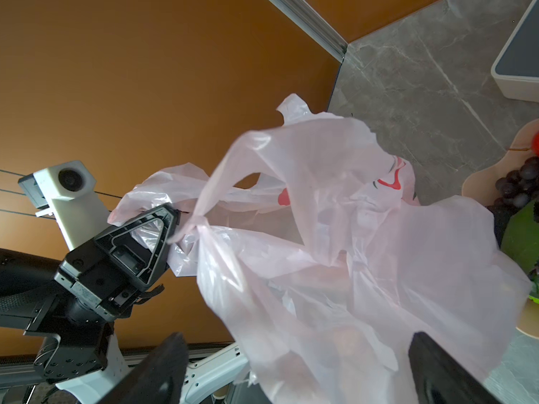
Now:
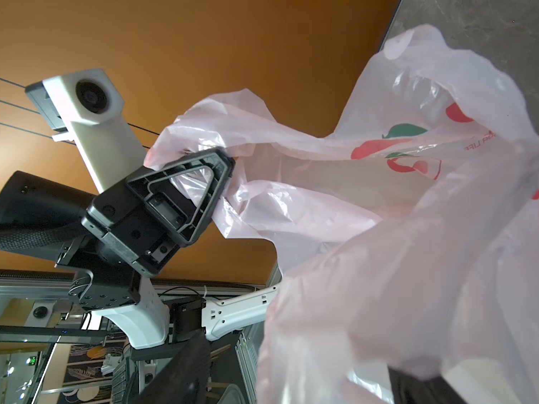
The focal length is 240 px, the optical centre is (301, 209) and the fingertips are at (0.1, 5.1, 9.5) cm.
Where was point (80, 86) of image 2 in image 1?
[62, 173]
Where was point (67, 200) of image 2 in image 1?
[42, 267]
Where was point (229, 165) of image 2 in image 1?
[175, 215]
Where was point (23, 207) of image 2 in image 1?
[2, 276]
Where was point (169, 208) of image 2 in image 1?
[130, 257]
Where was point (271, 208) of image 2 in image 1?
[213, 247]
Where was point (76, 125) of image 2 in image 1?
[56, 201]
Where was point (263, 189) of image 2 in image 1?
[206, 232]
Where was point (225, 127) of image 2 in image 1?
[171, 189]
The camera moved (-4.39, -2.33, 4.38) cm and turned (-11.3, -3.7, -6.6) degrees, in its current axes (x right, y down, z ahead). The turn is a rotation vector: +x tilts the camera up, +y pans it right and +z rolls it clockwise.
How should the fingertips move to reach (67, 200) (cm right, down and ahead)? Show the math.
In image 1: (42, 267)
Lens distortion: small, but non-square pixels can throw off triangulation
Depth ~ 22.4 cm
Right of the camera = (x - centre x) * depth / focal length = (67 - 301) * 22.4 / 240 = -21.8 cm
Down from the camera = (y - centre y) * depth / focal length = (200 - 209) * 22.4 / 240 = -0.8 cm
From the fingertips = (right, down, depth) - fingertips = (-21.8, -0.8, 22.4) - (0.1, 5.1, 9.5) = (-21.9, -5.9, 12.9) cm
Between the fingers? no
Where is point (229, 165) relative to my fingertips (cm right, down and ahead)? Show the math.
In image 1: (175, 215)
Lens distortion: small
With the camera's turn undone = (175, 215) rotated by (11.3, 3.7, 6.6) degrees = (195, 154)
Shift in x = 195 - 229 = -34 px
Pixels from centre = 195 - 301 = -106 px
Depth = (focal length * move right - pixels from centre * move ahead) / shift = (240 * (-4.39) - (-106) * 4.38) / (-34) = (-1053.6 - (-464.28)) / (-34) = -589.32 / (-34) = 17.3 cm
Right of the camera ~ -5.2 cm
Down from the camera ~ -2.9 cm
From the fingertips = (right, down, depth) - fingertips = (-5.2, -2.9, 17.3) - (0.1, 5.1, 9.5) = (-5.3, -8.0, 7.8) cm
Between the fingers? no
